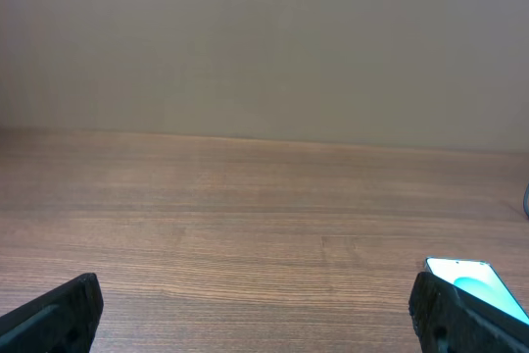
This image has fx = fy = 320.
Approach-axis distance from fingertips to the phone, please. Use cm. 18.5 cm
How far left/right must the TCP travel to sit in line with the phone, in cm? right: 22.5 cm
